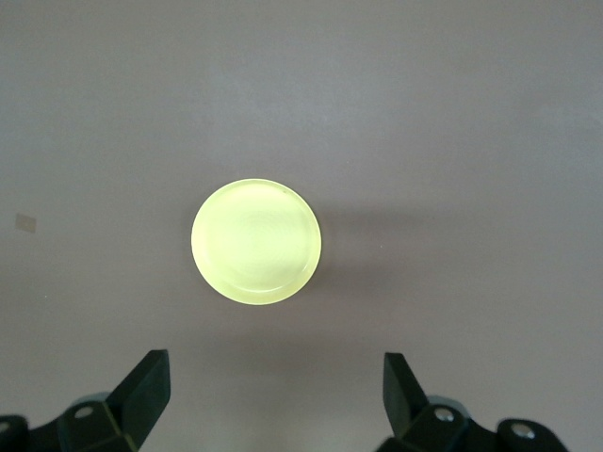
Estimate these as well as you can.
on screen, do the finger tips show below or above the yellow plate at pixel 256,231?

below

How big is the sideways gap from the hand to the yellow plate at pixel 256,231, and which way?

left: 5cm

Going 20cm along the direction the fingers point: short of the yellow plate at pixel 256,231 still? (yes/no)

yes

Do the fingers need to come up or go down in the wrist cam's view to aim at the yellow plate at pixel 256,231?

up

